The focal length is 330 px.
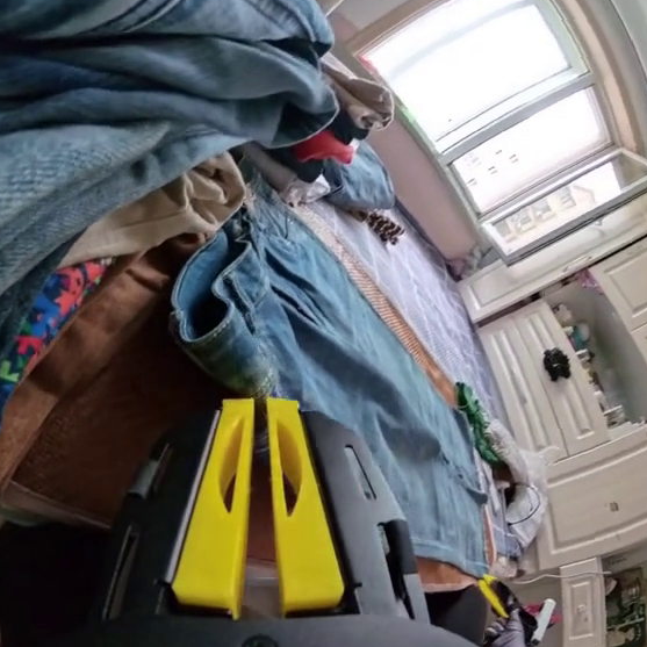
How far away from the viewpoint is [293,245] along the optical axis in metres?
0.654

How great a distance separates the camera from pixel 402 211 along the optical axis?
2951 millimetres

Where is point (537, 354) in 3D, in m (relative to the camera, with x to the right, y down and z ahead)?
(1.652, 0.153, 2.277)

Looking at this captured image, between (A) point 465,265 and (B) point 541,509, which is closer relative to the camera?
(B) point 541,509

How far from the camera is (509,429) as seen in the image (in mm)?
2095

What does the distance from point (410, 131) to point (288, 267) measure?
2561 mm

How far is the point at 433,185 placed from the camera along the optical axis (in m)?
2.836

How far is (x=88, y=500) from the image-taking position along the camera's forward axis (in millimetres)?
183

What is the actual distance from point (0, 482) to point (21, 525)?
0.100m

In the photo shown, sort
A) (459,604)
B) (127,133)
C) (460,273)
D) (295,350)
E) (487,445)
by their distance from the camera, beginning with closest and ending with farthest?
1. (127,133)
2. (295,350)
3. (459,604)
4. (487,445)
5. (460,273)

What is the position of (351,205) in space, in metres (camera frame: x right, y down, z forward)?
(0.109, -0.432, 1.185)

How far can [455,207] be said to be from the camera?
2.976 meters

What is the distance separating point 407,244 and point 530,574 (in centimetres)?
225.6

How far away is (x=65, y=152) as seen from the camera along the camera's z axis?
0.064 m

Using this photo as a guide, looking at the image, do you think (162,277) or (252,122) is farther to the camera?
(162,277)

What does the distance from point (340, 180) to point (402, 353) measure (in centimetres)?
58.6

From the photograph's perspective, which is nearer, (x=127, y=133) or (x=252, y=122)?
(x=127, y=133)

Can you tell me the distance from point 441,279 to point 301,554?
2991 mm

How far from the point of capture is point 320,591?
52mm

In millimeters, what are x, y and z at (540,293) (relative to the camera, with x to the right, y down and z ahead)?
(1833, -337, 2515)

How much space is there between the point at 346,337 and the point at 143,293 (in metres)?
0.413

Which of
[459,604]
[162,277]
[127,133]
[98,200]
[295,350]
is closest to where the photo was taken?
[127,133]

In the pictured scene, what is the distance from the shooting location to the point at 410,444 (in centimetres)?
64.1
